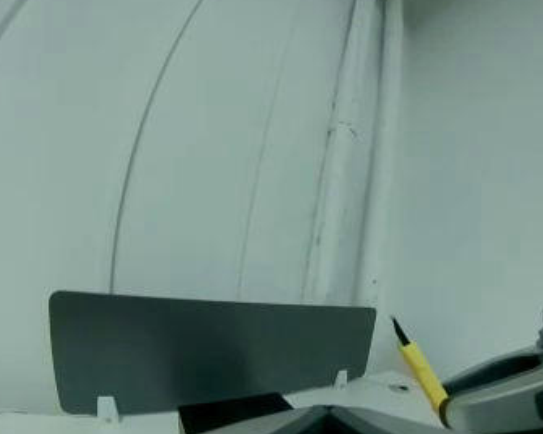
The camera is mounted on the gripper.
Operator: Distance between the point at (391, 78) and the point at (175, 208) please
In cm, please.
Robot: about 95.9cm
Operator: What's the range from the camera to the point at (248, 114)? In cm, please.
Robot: about 69.6cm
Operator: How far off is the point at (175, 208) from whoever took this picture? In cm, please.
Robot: about 58.7cm
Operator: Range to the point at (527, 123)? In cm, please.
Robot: about 59.6cm
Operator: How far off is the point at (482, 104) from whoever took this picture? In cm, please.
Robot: about 77.5cm
